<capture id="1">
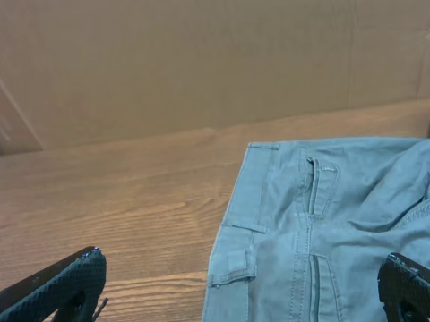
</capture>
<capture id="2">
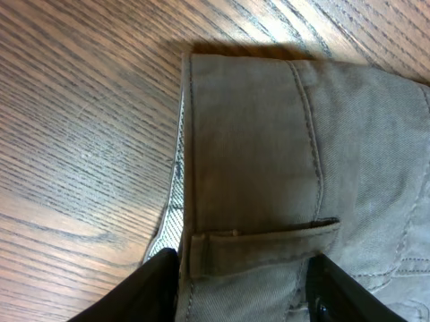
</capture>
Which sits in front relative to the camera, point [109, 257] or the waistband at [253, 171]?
the waistband at [253, 171]
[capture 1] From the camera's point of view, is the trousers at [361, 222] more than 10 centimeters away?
yes
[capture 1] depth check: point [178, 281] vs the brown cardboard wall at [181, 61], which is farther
the brown cardboard wall at [181, 61]
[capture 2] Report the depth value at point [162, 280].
about 7.9 centimeters
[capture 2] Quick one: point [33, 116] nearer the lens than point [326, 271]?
no
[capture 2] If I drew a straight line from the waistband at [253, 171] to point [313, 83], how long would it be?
about 4.2 centimeters
